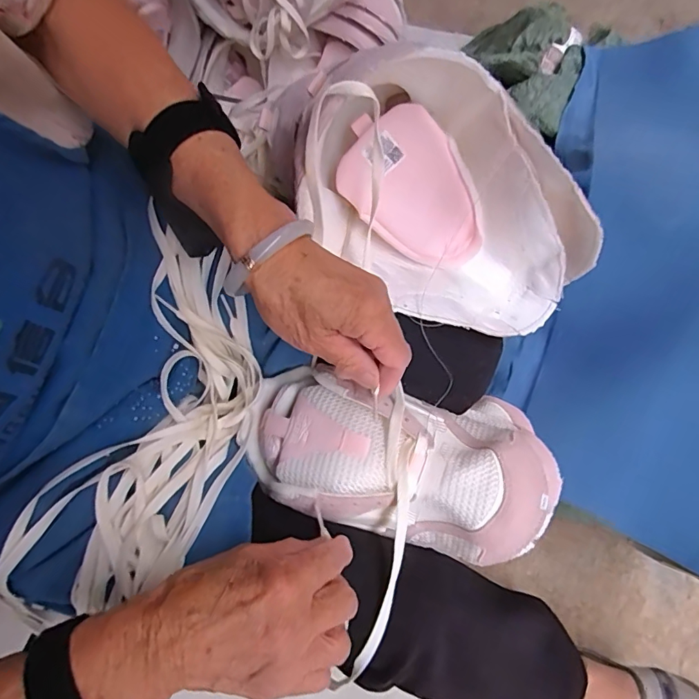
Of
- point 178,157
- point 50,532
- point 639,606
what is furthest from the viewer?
point 639,606

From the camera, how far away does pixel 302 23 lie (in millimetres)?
555

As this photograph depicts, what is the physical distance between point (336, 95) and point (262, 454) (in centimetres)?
26.1

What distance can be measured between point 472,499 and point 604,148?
1.822ft

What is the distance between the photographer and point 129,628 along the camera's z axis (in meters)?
0.243

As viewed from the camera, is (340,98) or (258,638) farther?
(340,98)

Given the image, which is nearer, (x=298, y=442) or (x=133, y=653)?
(x=133, y=653)

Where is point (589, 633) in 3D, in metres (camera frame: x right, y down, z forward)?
(0.338, 0.400, 0.662)

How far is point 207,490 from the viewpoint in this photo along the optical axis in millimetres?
347

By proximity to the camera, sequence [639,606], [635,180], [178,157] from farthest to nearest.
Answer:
[639,606], [635,180], [178,157]

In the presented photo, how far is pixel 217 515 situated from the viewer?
34.3 centimetres

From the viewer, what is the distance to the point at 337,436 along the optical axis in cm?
33.7

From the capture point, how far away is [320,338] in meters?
0.278

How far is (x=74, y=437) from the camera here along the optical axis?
1.081 feet

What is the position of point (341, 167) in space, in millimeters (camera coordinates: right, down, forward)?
(-6, -143, 370)

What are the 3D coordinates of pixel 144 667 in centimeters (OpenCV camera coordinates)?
(-10.4, 16.1, 23.8)

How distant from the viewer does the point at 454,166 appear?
352 mm

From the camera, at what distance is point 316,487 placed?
1.080ft

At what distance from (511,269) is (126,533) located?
13.60 inches

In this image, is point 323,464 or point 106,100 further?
point 323,464

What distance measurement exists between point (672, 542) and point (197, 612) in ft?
1.685

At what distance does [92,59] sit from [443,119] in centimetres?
22.6

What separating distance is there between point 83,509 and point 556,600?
0.639 metres
